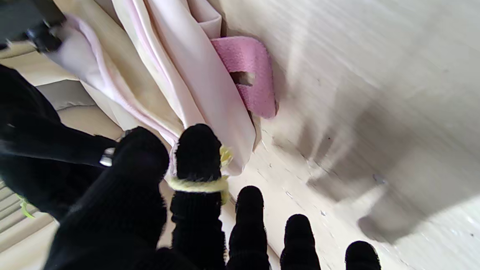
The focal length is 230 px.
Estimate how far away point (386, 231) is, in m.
0.14
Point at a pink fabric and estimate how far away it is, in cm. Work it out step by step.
Position in the image: (242, 52)
Opposite edges: (233, 36), (275, 113)
Apparent size = sqrt((275 - 233)^2 + (113 - 36)^2) = 88 px
Physical size: about 5.6 cm
Distance from the camera = focal length * physical size / apparent size = 230 * 5.6 / 88 = 14.6 cm
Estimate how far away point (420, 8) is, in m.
0.06
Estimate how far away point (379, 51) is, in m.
0.08
